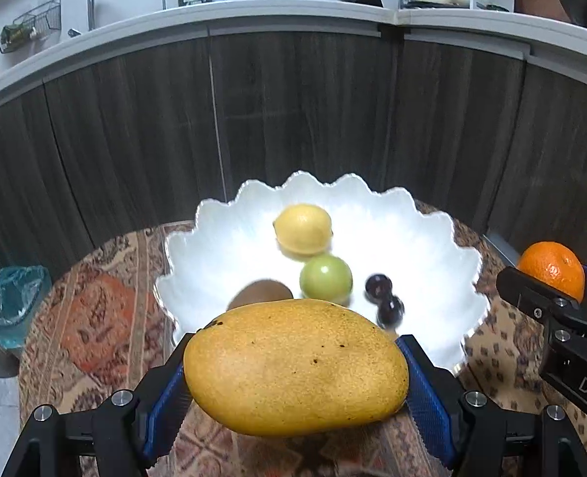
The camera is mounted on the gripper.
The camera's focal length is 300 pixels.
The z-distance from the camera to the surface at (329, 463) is 0.166 m.
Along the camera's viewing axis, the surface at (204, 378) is 0.079 m out.
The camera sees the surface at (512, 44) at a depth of 0.310 m.
